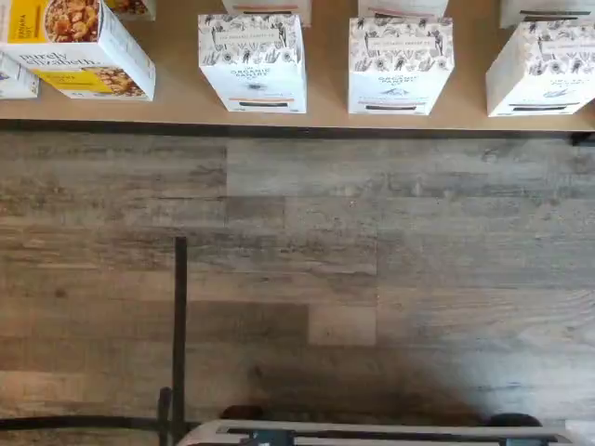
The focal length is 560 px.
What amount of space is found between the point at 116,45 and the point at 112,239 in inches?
13.12

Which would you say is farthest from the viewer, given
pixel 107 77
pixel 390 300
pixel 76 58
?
pixel 390 300

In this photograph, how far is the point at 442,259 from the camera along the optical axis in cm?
88.1

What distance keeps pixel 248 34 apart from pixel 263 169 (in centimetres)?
28.0

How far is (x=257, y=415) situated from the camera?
0.83 meters

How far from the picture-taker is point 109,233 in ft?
3.02

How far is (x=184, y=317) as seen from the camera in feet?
2.95

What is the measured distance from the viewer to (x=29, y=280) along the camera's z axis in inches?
36.34

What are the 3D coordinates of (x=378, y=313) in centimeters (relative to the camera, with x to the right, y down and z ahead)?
(11.5, 12.6, 87.9)

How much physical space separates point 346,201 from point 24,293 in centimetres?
54.5

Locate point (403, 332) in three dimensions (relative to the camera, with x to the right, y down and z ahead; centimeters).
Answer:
(15.2, 15.4, 87.3)

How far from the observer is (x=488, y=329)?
865 mm

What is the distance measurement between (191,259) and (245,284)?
0.10 meters

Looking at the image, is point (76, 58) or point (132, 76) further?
point (132, 76)

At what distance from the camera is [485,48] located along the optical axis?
841 mm

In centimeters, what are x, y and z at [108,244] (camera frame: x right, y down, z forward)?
(-32.2, 1.9, 92.0)

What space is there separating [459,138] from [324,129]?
0.22m

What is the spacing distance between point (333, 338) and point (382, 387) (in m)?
0.11

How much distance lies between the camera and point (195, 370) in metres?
0.89

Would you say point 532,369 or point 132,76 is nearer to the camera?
point 132,76

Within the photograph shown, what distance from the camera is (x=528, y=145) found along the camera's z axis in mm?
892

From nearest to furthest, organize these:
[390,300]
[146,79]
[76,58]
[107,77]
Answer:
[76,58] < [107,77] < [146,79] < [390,300]

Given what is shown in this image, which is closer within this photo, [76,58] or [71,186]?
[76,58]
